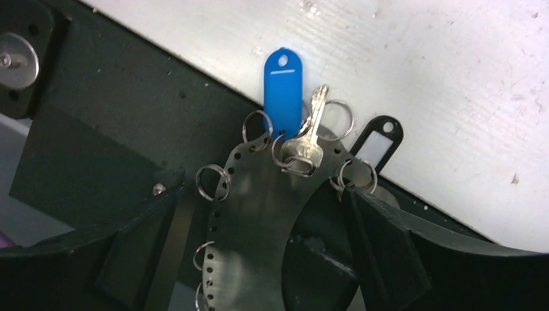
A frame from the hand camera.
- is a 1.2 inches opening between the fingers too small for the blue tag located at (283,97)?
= No
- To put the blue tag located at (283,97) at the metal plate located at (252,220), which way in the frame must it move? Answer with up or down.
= down
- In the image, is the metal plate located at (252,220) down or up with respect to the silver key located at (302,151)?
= down
